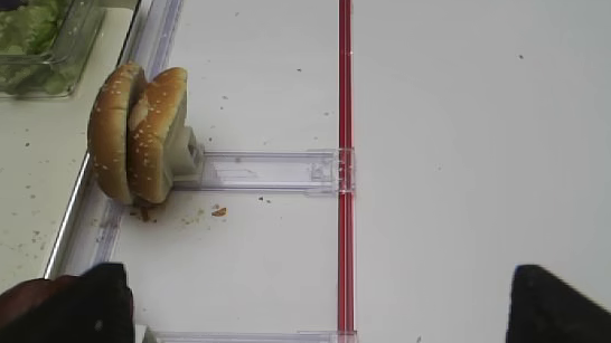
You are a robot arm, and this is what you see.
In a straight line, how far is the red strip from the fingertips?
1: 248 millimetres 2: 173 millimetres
1

